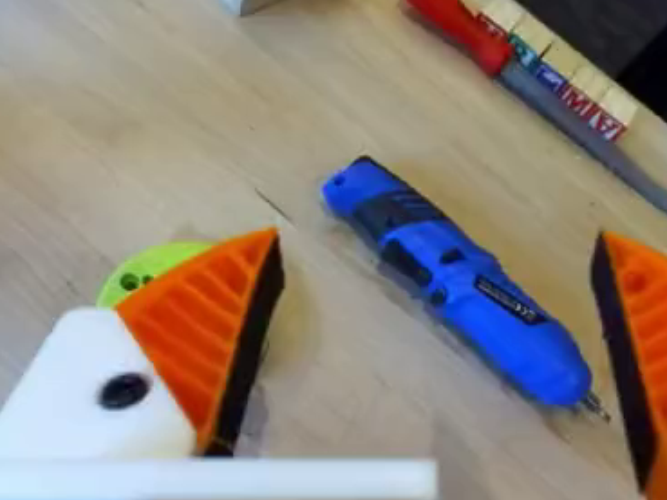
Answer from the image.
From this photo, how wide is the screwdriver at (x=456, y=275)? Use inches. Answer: About 2.0 inches
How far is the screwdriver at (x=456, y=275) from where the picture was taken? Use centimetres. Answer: About 39.9 centimetres
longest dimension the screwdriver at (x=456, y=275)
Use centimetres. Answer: About 22.9 centimetres
